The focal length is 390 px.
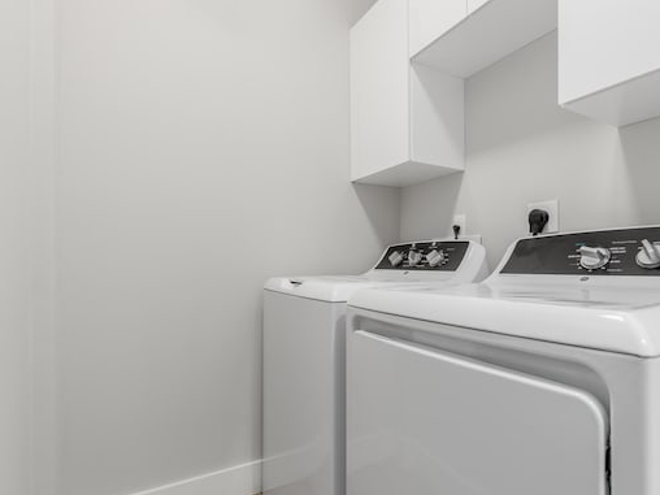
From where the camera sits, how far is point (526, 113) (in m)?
1.33

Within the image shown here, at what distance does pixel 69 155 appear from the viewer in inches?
52.7

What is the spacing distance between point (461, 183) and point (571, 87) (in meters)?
0.72

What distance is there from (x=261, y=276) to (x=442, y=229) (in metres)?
0.81

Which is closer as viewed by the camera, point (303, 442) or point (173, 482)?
point (303, 442)

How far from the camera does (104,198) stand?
1.38 metres

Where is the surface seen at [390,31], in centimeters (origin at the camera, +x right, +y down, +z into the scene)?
(25, -87, 157)

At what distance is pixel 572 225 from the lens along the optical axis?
3.81ft

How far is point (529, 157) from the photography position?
1.31 meters

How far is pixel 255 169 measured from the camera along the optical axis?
163 cm

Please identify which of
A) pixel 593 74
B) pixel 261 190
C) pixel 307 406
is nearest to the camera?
pixel 593 74

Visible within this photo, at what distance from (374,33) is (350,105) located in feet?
1.05

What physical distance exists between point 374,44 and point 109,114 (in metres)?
1.07

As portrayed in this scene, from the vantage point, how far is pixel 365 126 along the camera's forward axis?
1724 mm

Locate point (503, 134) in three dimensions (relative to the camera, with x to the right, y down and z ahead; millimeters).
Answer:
(651, -422, 1412)

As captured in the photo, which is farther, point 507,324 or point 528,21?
point 528,21

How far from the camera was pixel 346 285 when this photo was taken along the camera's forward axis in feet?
3.23

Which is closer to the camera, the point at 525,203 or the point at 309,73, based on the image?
the point at 525,203

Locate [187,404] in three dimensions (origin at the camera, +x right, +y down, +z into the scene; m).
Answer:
(-0.53, 0.59, 1.48)

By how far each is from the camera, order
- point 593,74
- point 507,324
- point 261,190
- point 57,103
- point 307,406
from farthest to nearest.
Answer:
point 261,190 → point 57,103 → point 307,406 → point 593,74 → point 507,324

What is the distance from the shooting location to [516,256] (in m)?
1.08

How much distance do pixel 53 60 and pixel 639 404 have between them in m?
1.65

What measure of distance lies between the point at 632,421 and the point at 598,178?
3.19ft
